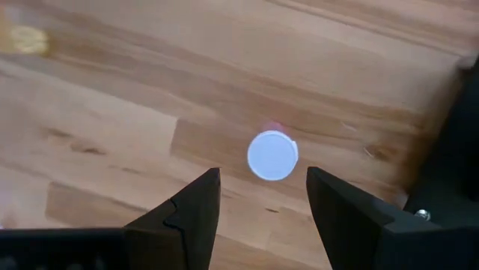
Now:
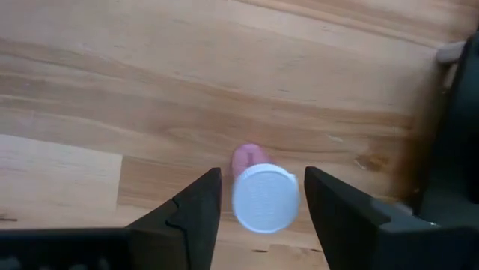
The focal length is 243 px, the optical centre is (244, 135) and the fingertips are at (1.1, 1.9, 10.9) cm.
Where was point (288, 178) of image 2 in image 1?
[290, 144]
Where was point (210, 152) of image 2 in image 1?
[242, 124]
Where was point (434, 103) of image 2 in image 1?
[448, 106]
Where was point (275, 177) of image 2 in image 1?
[279, 139]
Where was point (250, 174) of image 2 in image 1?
[262, 135]
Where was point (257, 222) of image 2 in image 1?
[266, 172]
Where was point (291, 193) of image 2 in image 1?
[291, 154]
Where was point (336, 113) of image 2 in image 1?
[353, 105]
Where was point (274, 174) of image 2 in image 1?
[278, 137]
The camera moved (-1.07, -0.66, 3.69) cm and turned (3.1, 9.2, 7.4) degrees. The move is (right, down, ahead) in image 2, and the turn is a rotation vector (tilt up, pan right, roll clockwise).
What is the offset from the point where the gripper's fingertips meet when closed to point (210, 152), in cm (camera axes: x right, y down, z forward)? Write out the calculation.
Match in image 1: (242, 124)
Lens distortion: small
With the camera's turn undone = (242, 124) rotated by (-3.1, -9.2, -7.4) degrees = (202, 140)
Shift in y = 140 - 152 = -12 px
Pixels from centre = 140 - 135 = 5 px
Depth = (focal length * move down - pixels from centre * move ahead) / shift = (243 * (-0.66) - 5 * 3.69) / (-12) = (-160.38 - 18.45) / (-12) = -178.83 / (-12) = 14.9 cm
Right of the camera = (x - centre x) * depth / focal length = (210 - 244) * 14.9 / 243 = -2.1 cm
Down from the camera = (y - centre y) * depth / focal length = (152 - 135) * 14.9 / 243 = 1.0 cm
Offset = (right, down, depth) - fingertips = (-2.1, 1.0, 14.9) - (1.1, 1.9, 10.9) = (-3.2, -0.9, 4.0) cm
Between the fingers? no
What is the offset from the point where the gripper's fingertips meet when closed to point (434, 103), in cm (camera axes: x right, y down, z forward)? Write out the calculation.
Match in image 1: (448, 106)
Lens distortion: small
With the camera's turn undone = (448, 106) rotated by (-3.1, -9.2, -7.4) degrees = (384, 101)
Shift in x = 384 - 434 = -50 px
Pixels from centre = 384 - 244 = 140 px
Depth = (focal length * move right - pixels from centre * move ahead) / shift = (243 * (-1.07) - 140 * 3.69) / (-50) = (-260.01 - 516.6) / (-50) = -776.61 / (-50) = 15.5 cm
Right of the camera: about 12.3 cm
Down from the camera: about -2.0 cm
Offset = (right, down, depth) - fingertips = (12.3, -2.0, 15.5) - (1.1, 1.9, 10.9) = (11.2, -3.9, 4.6) cm
Between the fingers? no
